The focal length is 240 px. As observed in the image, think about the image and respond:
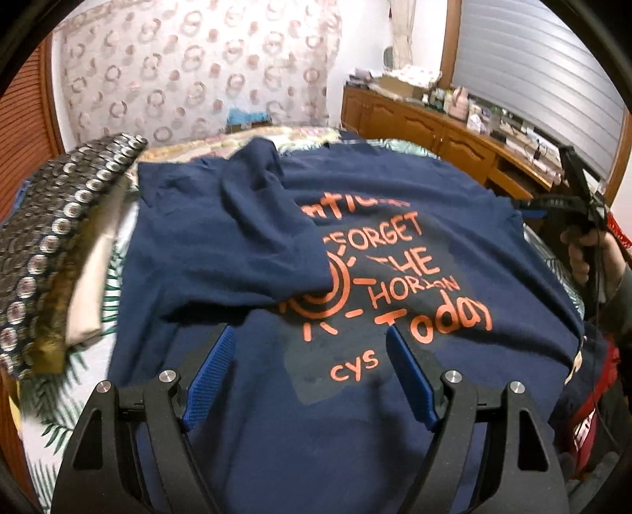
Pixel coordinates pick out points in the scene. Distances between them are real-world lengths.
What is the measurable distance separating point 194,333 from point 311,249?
9.7 centimetres

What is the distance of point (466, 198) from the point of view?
0.274 meters

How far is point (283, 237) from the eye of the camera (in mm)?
178

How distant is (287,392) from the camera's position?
123mm

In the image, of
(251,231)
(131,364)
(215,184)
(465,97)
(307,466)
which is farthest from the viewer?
(465,97)

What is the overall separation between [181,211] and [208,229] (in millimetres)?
46

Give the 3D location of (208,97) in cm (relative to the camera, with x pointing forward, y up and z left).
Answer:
(142.0, 129.6, 77.9)

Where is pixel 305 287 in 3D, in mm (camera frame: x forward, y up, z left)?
(149, -12, 3)

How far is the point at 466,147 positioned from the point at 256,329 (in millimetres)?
1431

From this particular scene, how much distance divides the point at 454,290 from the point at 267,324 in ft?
0.469

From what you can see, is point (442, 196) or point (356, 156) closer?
point (442, 196)

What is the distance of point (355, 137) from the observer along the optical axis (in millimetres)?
1264

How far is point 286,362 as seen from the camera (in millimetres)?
135

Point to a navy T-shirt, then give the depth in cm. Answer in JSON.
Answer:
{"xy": [355, 277], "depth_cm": 16.2}

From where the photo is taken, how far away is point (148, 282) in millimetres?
152

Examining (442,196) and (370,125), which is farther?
(370,125)

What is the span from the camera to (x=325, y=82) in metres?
1.654

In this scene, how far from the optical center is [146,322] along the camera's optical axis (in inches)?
5.23
